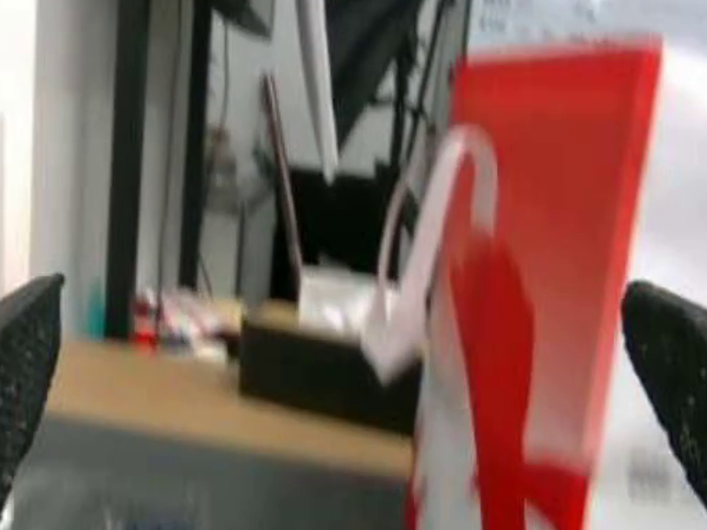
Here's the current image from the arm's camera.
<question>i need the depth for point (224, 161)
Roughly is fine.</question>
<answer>7 feet</answer>
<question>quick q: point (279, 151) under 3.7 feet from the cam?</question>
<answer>Nope</answer>
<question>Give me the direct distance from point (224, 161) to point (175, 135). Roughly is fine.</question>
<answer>2 feet</answer>
